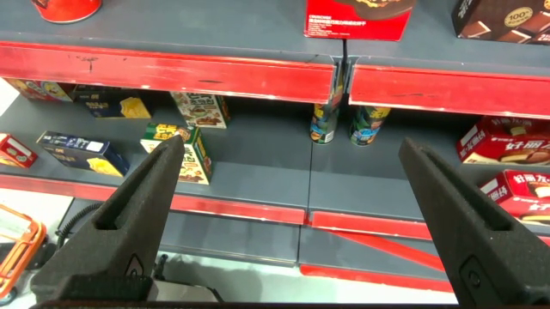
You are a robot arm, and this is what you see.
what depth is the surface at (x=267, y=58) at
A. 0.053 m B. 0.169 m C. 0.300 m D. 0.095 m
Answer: C
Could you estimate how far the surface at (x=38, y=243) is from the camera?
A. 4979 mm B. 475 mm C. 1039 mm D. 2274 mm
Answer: C
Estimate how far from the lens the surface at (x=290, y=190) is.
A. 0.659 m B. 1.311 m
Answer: A
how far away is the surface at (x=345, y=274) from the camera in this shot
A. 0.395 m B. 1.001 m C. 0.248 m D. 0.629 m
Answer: B
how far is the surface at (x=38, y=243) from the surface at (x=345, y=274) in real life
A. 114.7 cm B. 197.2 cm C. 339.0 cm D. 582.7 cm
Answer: A
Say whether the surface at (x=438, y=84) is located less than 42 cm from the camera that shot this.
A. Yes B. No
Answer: A
